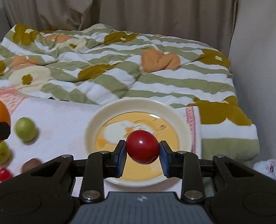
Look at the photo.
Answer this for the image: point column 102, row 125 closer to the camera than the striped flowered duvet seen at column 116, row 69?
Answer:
Yes.
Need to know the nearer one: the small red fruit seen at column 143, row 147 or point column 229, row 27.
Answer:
Going with the small red fruit seen at column 143, row 147.
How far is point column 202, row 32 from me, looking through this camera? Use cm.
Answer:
I'd say 126.1 cm.
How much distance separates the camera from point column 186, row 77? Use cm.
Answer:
The camera is 80.9 cm from point column 186, row 77.
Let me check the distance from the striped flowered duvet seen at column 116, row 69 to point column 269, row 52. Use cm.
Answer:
Somewhere around 74.7 cm.
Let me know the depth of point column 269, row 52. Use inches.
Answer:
The depth is 24.6 in.
